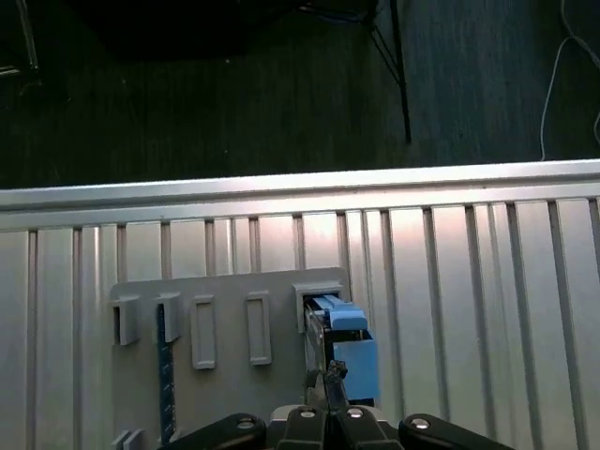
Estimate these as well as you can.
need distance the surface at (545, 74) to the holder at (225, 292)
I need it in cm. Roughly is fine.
Around 141 centimetres, point to point.
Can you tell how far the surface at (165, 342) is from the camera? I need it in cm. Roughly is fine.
It's about 30 centimetres away.
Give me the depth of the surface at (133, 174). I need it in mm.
Looks like 1148 millimetres.
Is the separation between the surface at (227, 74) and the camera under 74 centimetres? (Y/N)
N
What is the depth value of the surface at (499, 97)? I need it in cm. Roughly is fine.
The depth is 123 centimetres.
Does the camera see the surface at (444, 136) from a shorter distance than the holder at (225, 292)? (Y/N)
N
